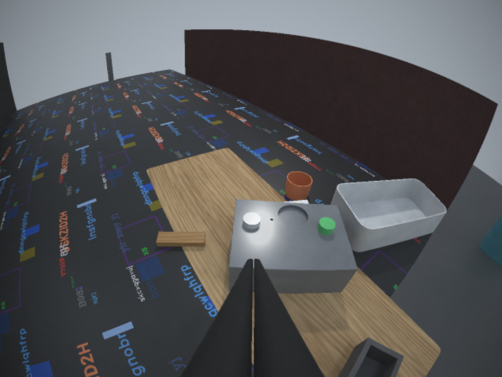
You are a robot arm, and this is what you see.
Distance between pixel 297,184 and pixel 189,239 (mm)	255
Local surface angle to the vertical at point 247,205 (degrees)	90
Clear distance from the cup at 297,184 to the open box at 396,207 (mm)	49
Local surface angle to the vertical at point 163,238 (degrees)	88
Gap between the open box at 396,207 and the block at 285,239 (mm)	24
